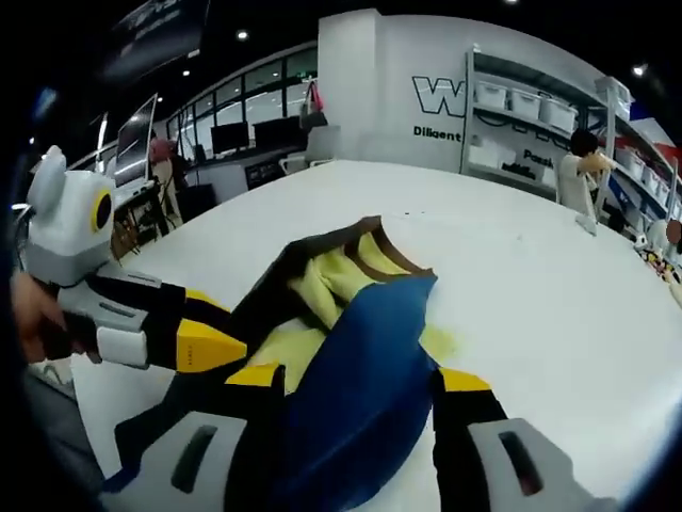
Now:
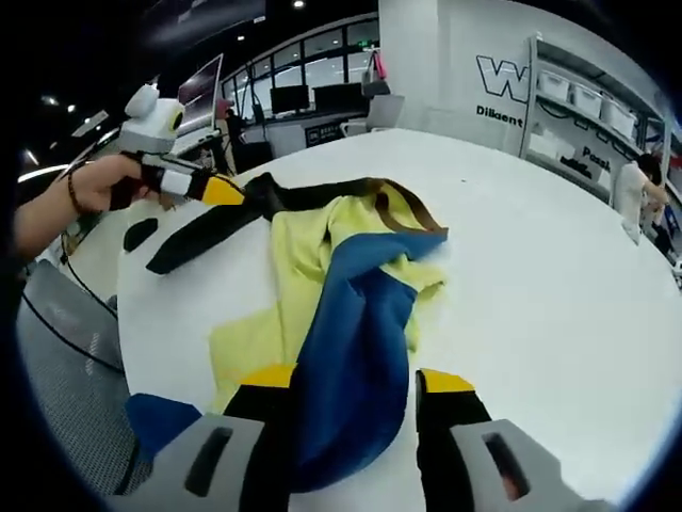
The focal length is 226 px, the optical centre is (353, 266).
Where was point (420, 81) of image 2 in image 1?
[357, 108]
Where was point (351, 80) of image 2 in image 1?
[289, 114]
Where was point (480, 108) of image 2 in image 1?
[417, 128]
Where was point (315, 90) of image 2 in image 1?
[255, 126]
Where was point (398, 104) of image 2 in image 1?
[334, 134]
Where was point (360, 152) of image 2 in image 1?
[296, 192]
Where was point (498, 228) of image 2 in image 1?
[451, 263]
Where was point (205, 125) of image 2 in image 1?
[140, 174]
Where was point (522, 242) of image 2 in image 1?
[480, 273]
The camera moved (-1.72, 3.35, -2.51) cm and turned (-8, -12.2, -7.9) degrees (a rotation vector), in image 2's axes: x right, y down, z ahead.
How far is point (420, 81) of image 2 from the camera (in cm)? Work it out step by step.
Match in image 1: (357, 108)
Lens distortion: too large to triangulate
Estimated depth ≈ 166.9 cm
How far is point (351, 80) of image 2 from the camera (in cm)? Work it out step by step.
Match in image 1: (289, 114)
Lens distortion: too large to triangulate
Estimated depth ≈ 260.7 cm
